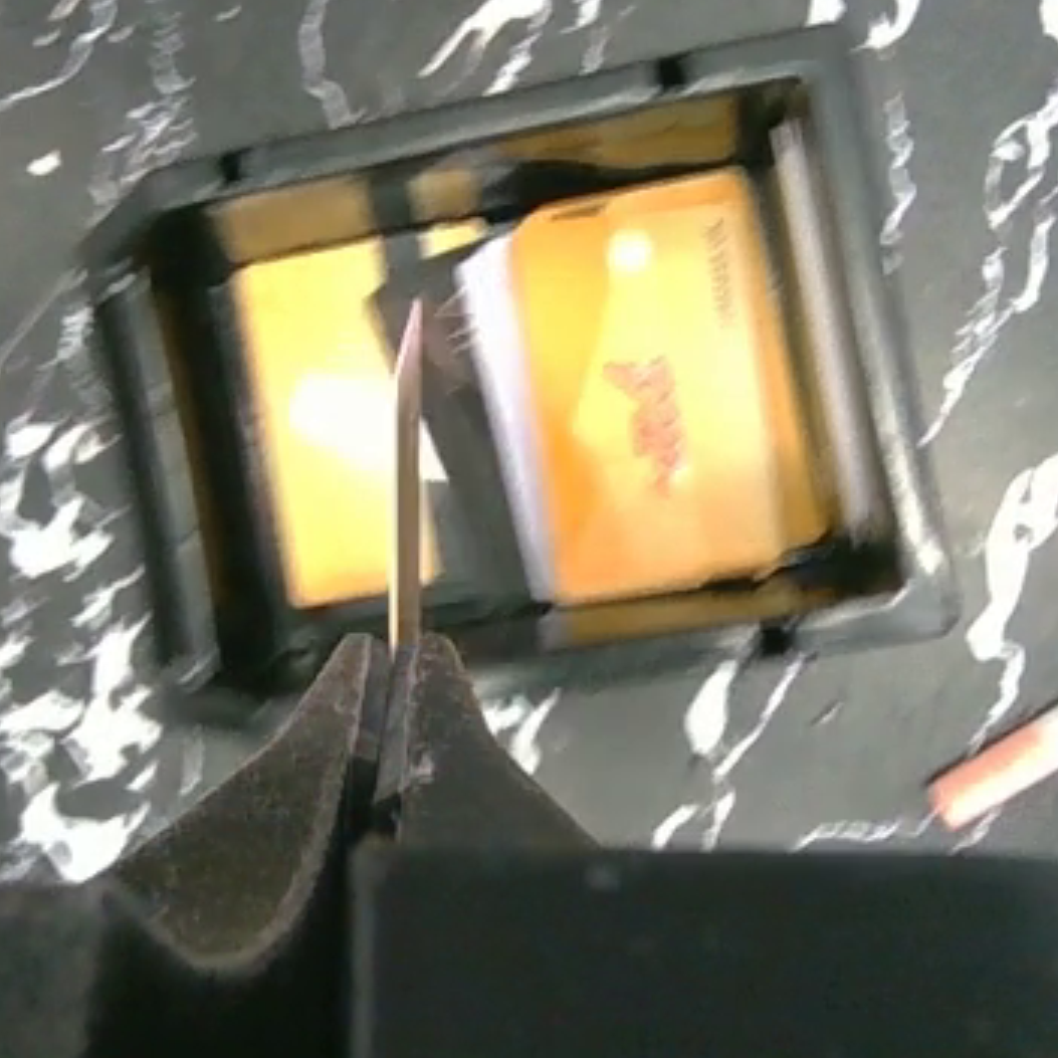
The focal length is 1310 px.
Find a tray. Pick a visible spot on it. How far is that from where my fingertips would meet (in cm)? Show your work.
Where the fingertips would meet: at (391, 663), depth ≈ 14.9 cm
Tray: at (869, 360), depth ≈ 26.9 cm
Forward = object depth - fingertip depth = 26.9 - 14.9 = 12.0 cm
Right of the fingertips ≈ 9.2 cm
Down from the fingertips ≈ -4.8 cm
Total distance = √(forward² + right² + down²) = √(12.0² + 9.2² + (-4.8)²) = 15.9 cm
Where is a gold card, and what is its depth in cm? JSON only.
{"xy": [321, 420], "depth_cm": 32.7}
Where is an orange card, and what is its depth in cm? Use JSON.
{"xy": [673, 390], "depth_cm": 30.7}
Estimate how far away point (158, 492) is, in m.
0.305
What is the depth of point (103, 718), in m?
0.355
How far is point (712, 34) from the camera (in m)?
0.327
